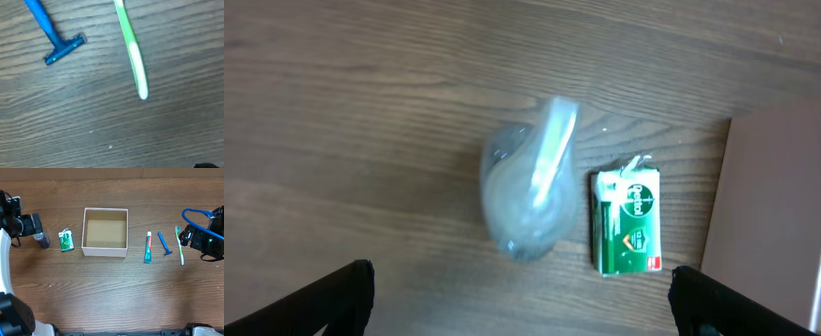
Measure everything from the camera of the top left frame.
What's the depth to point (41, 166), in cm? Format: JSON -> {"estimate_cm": 33.5}
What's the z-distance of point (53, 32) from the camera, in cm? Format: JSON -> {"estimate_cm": 30.8}
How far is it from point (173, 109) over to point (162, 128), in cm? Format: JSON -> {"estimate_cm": 1.9}
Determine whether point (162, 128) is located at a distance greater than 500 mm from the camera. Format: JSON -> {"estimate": false}
